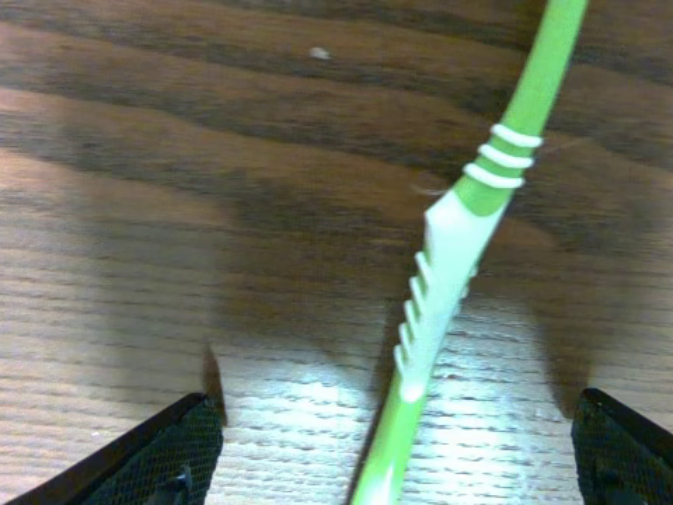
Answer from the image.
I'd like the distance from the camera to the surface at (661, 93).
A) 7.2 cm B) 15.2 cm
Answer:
A)
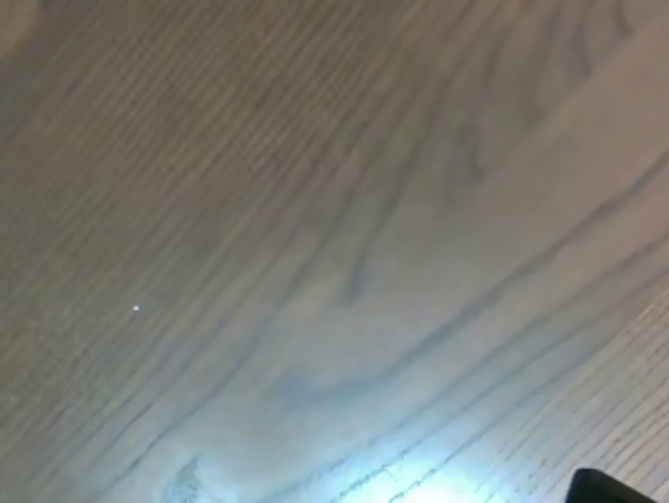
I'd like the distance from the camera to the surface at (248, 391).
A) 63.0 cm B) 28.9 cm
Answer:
B)
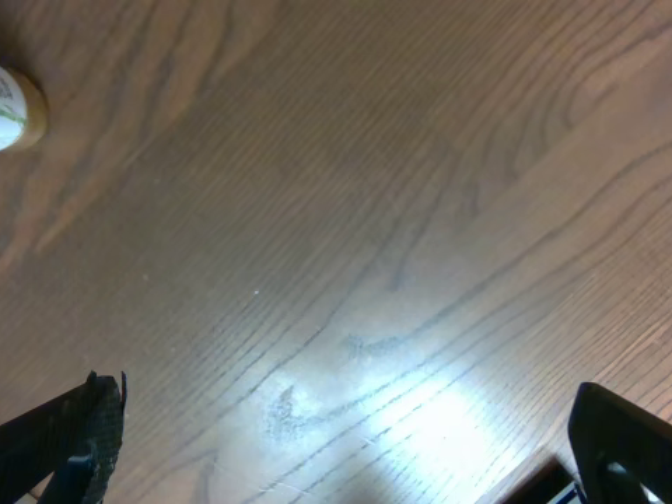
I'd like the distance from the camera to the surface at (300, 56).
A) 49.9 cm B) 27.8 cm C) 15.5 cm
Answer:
B)
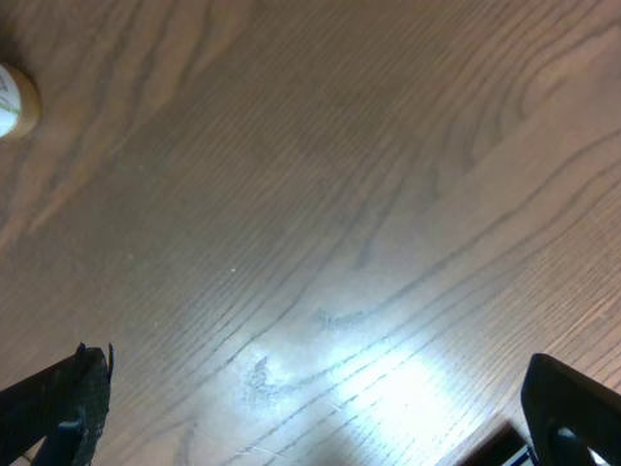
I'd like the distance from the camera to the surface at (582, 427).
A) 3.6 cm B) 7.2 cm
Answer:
B)
